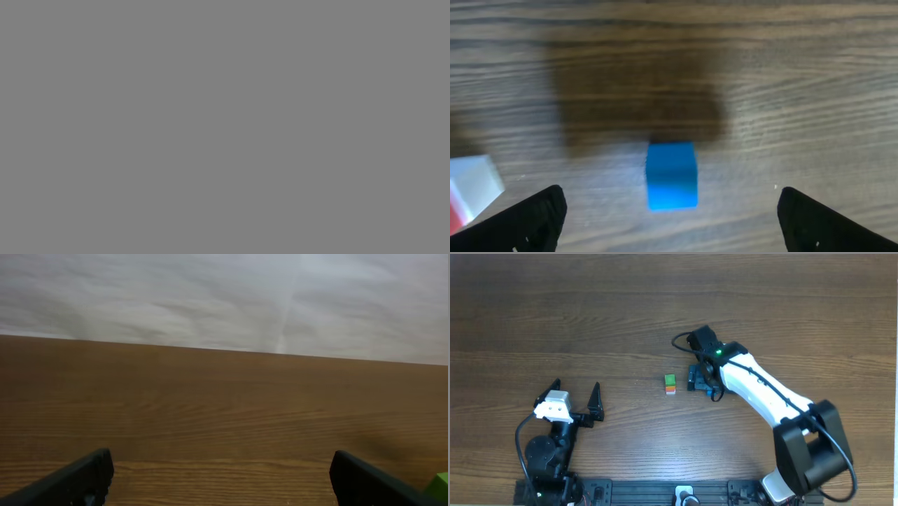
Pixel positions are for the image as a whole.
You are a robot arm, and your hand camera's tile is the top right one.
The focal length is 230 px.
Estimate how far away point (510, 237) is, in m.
0.069
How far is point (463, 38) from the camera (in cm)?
11.1
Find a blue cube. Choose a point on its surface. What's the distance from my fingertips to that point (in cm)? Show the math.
Where the fingertips would meet: at (673, 199), depth ≈ 9.9 cm
Blue cube: at (672, 174), depth ≈ 11.1 cm
Forward = object depth − fingertip depth = 11.1 − 9.9 = 1.2 cm
Right of the fingertips ≈ -0.1 cm
Down from the fingertips ≈ -0.8 cm
Straight-line distance = √(forward² + right² + down²) = √(1.2² + (-0.1)² + (-0.8)²) = 1.4 cm
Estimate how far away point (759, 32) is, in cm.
11.6
